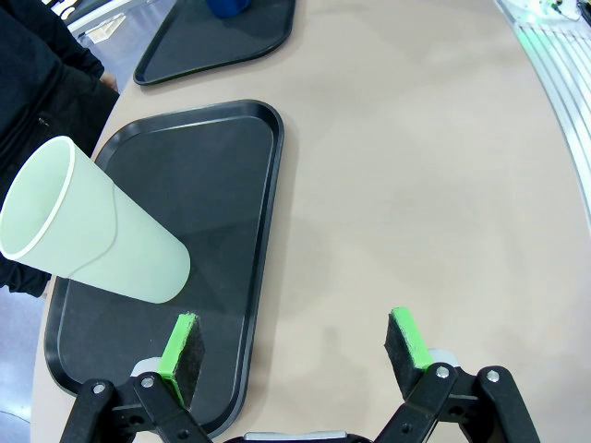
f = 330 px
I need to know: is the tumbler located at <93, 240> nearer the camera than pixel <174, 126> is?
a) Yes
b) No
Answer: a
So how much further back is pixel <62, 125> than pixel <552, 193>, then?
a) 7 centimeters
b) 32 centimeters
c) 19 centimeters
d) 11 centimeters
Answer: c
Which object has the greater depth, pixel <362, 28> or pixel <284, 359>?
a) pixel <362, 28>
b) pixel <284, 359>
Answer: a
How far is pixel <156, 268> from where the picture was taken?
a) 12 centimeters
b) 25 centimeters
c) 51 centimeters
d) 6 centimeters
Answer: b
